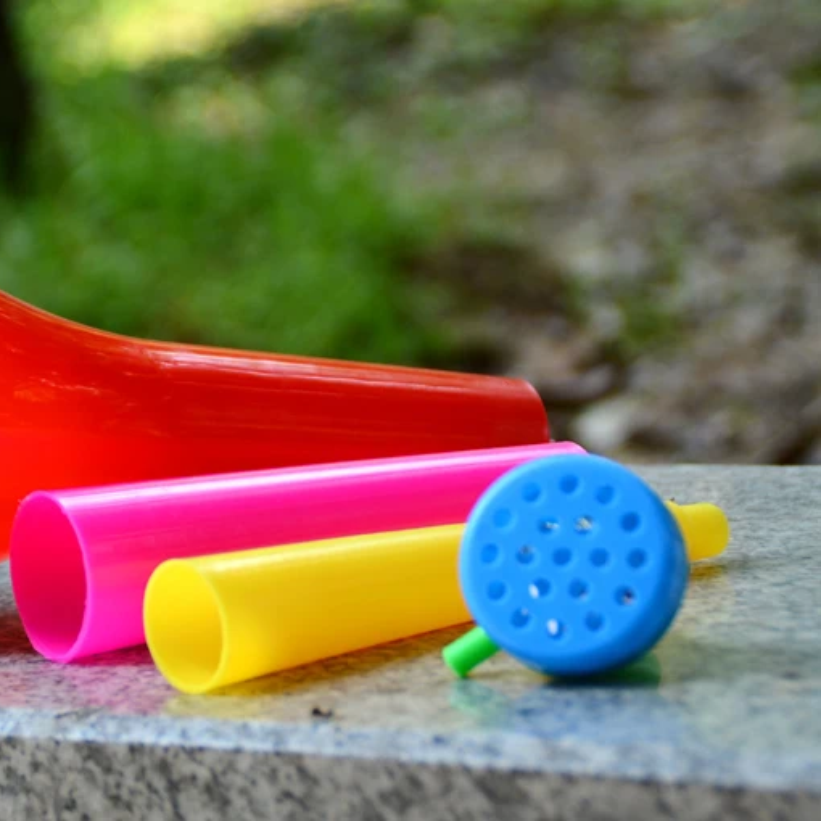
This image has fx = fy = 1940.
Q1. Length of the straight line joining the blue disc with holes located at (573, 565) and the yellow mouthpiece tube located at (322, 599)? Answer in a sentence.
A1. The vector from the blue disc with holes located at (573, 565) to the yellow mouthpiece tube located at (322, 599) has a length of 66 mm.

Q2. Do you know how wide the blue disc with holes located at (573, 565) is? Answer in a sentence.
A2. The true width of the blue disc with holes located at (573, 565) is 45 mm.

Q3. which is nearer, the red horn bell located at (45, 416) or the yellow mouthpiece tube located at (322, 599)
Answer in a sentence.
A3. Between the red horn bell located at (45, 416) and the yellow mouthpiece tube located at (322, 599), the one closer to the camera is the yellow mouthpiece tube.

